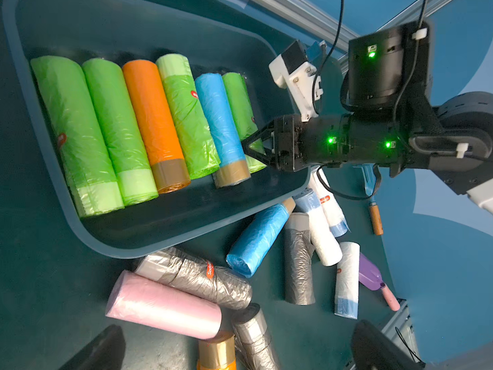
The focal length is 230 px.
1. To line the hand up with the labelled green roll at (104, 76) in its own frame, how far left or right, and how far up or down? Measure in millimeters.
left by 141 mm and up by 87 mm
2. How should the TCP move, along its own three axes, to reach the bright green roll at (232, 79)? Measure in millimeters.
left by 5 mm, up by 82 mm and forward by 320 mm
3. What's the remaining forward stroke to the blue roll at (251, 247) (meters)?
approx. 0.197 m
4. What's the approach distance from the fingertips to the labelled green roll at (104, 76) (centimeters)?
approx. 20.9 cm
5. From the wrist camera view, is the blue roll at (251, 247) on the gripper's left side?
no
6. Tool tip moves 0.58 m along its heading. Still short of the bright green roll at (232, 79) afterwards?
no
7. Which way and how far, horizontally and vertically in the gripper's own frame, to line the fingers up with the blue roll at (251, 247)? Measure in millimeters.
right by 21 mm and down by 120 mm
